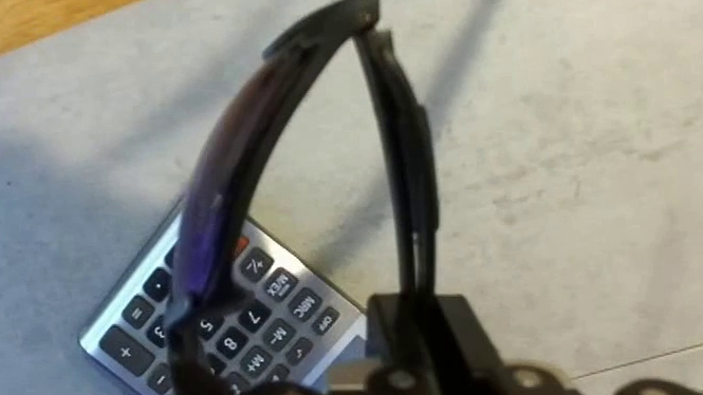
Please determine how far apart pixel (485,49) and the calculator at (279,328) are. Give it in centimeters. A rough figure will do.
Answer: approx. 15 centimeters
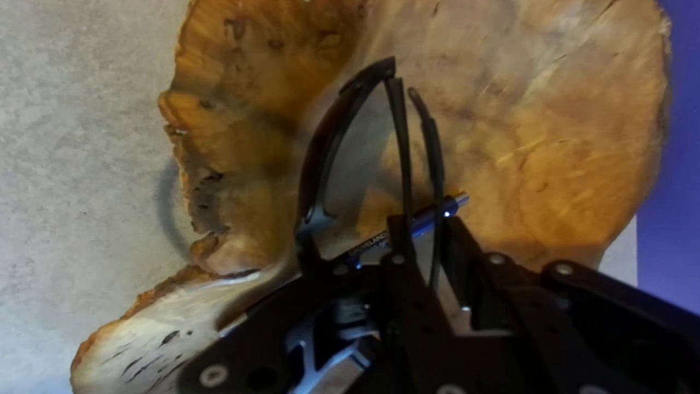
Please determine how far apart the wooden plate at (579,143) and pixel (280,21) are. Give it in centimeters. A rough figure will do.
Answer: approx. 17 centimeters
